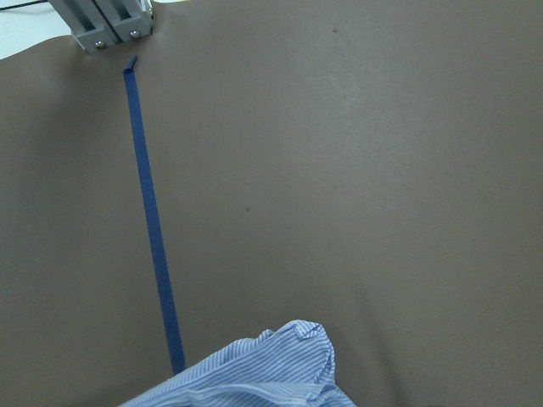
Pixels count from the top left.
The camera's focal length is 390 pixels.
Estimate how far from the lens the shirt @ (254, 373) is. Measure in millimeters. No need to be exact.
234 millimeters
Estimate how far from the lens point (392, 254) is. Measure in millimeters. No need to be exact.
278 millimeters
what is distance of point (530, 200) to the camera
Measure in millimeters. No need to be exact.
279 millimeters
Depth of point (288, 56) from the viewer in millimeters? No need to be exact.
339 millimeters
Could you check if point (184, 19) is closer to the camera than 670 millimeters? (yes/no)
yes
